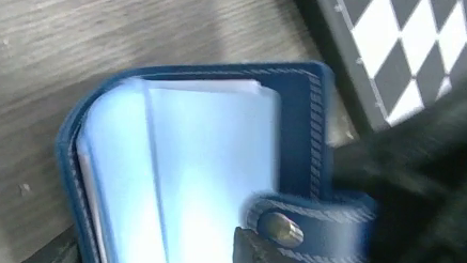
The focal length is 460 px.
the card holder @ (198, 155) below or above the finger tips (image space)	above
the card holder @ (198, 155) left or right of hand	right
